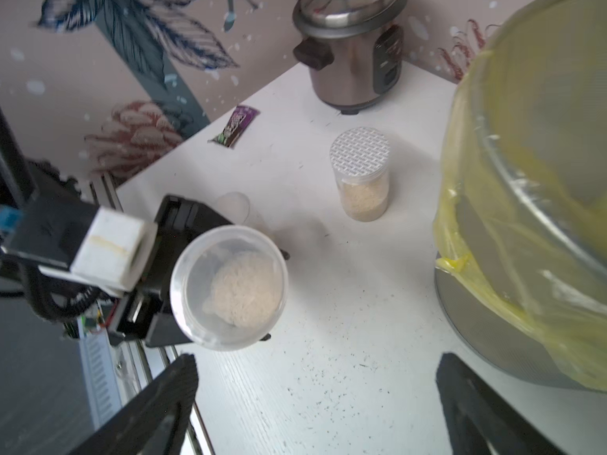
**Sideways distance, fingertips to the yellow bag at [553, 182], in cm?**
Close to 11 cm right.

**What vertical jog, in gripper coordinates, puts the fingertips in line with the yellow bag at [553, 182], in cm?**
Go 5 cm up.

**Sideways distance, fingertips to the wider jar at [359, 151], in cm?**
Close to 6 cm right.

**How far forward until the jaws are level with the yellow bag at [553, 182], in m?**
The yellow bag at [553, 182]: 0.06 m.

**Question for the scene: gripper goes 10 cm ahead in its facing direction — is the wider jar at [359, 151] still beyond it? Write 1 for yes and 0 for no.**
1

